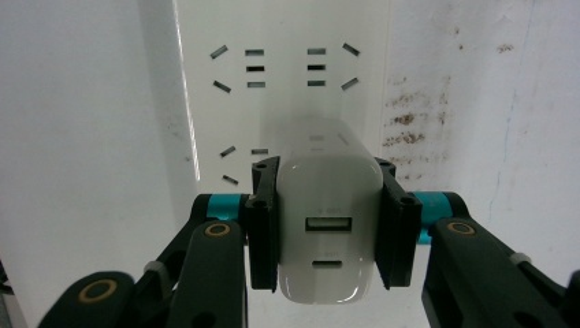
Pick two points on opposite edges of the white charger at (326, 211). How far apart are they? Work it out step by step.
Actual span ≈ 2.9 cm
Opposite edges: (279, 211), (378, 211)
Span in pixels = 378 − 279 = 99 px
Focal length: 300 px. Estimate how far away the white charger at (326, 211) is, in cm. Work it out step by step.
Distance = focal length × actual span / span in pixels = 300 × 2.9 / 99 = 8.8 cm
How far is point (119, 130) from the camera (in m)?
0.157
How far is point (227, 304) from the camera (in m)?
0.050
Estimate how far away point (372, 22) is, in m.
0.119
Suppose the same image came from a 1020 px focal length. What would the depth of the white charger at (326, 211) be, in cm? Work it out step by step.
Distance = focal length × actual span / span in pixels = 1020 × 2.9 / 99 = 29.9 cm
